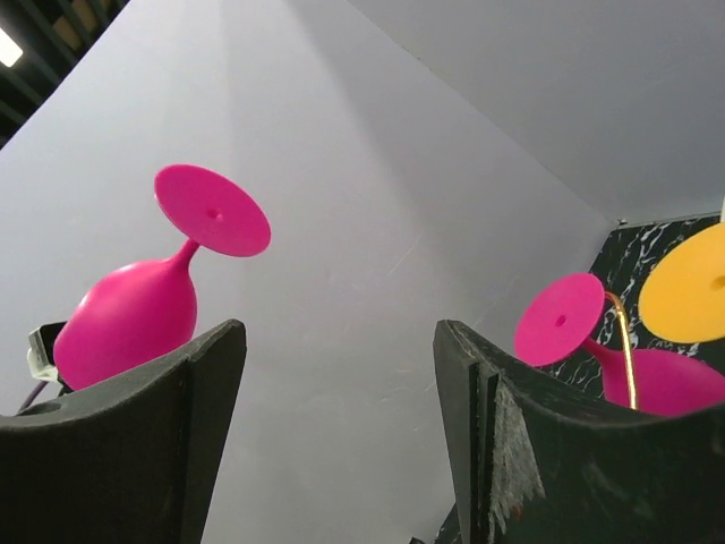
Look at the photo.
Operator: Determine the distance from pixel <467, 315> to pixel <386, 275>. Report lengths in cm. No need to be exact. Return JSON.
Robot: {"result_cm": 18}
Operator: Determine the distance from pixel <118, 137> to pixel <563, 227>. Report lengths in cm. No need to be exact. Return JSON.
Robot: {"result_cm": 83}
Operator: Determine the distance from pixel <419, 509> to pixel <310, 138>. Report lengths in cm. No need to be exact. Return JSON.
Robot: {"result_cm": 71}
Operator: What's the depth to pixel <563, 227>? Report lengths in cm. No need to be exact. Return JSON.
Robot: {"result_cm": 90}
